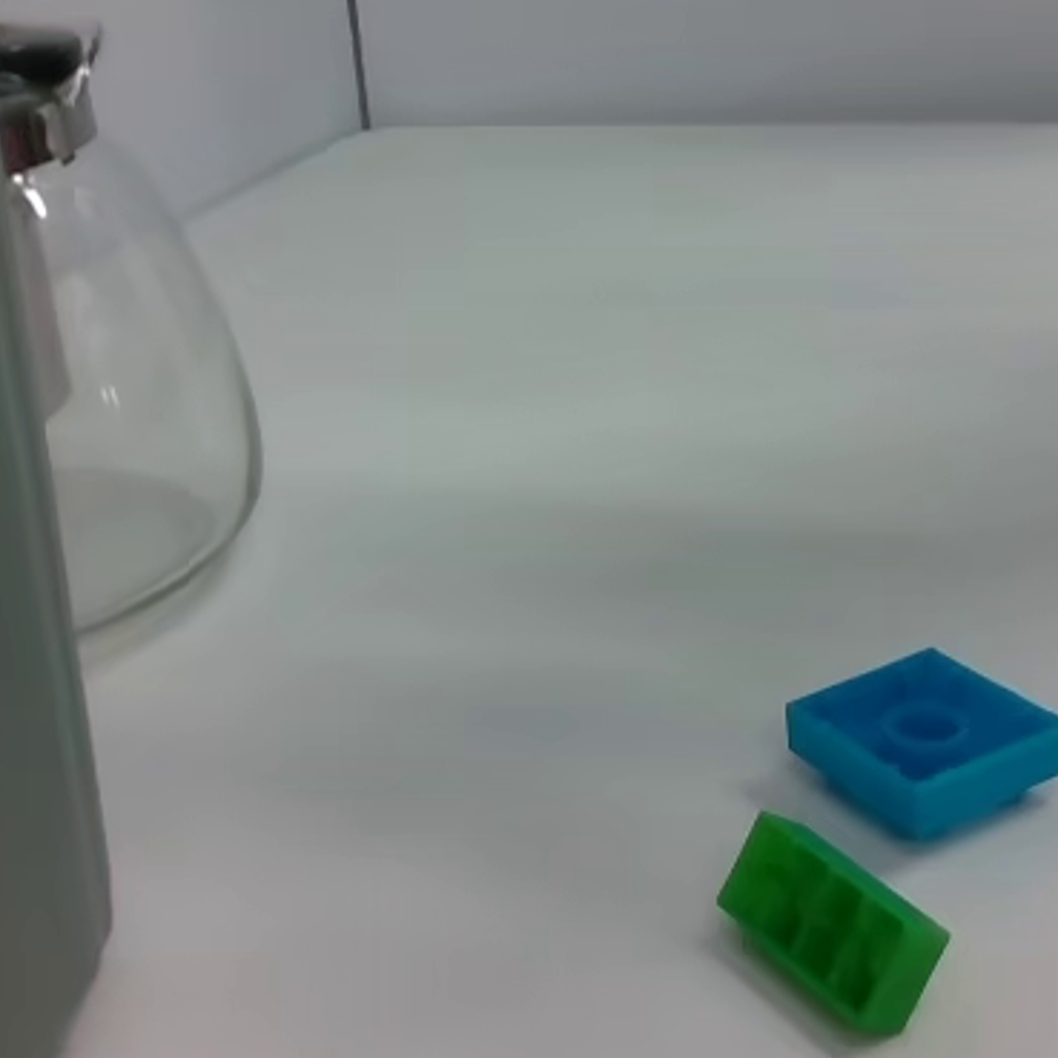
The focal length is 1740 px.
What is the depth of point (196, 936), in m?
0.272
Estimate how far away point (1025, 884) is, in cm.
26.4
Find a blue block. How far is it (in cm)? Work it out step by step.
Position in the image: (918, 741)
Edge pixels: (834, 781), (1034, 703)
Apparent span = √((1034 - 834)² + (781 - 703)²) = 215 px
Real span ≈ 3.5 cm
Depth = focal length · real span / apparent span = 1740 · 3.5 / 215 = 28.3 cm
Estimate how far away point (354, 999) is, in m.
0.255
